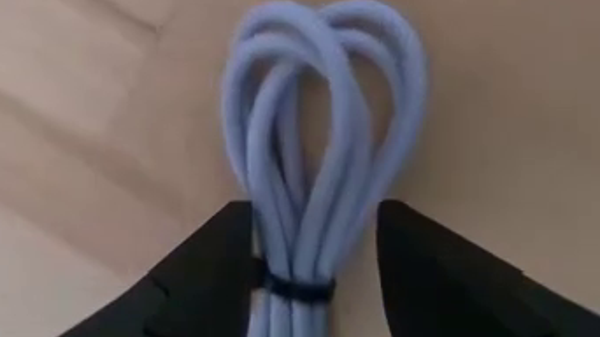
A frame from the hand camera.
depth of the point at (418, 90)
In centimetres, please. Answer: 10.8
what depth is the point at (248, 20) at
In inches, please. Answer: 4.2
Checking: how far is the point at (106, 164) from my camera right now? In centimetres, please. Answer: 12.2
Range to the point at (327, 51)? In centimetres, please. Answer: 10.2
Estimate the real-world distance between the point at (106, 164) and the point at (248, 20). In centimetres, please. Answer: 4.5
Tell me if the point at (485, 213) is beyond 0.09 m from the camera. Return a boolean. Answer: True
